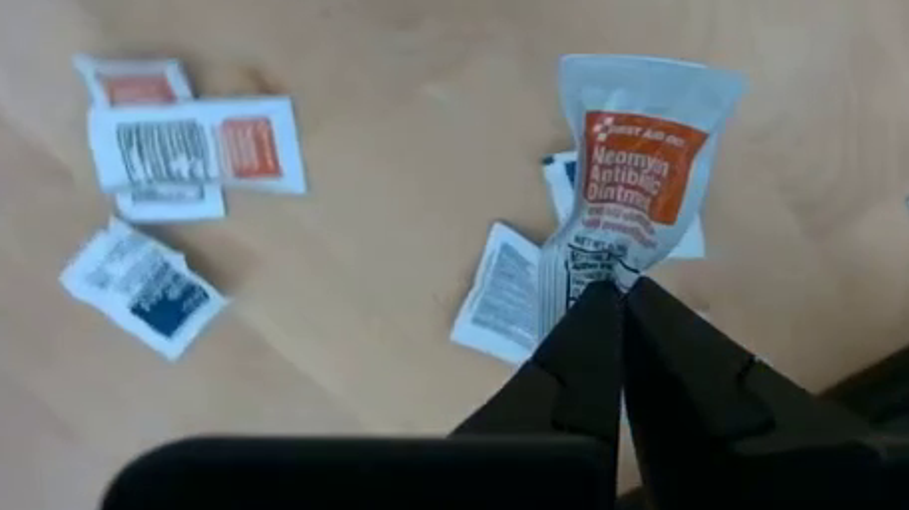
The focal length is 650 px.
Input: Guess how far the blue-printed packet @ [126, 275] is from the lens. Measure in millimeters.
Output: The camera is 227 mm from the blue-printed packet @ [126, 275].
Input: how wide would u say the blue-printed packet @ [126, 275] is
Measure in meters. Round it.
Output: Roughly 0.05 m.
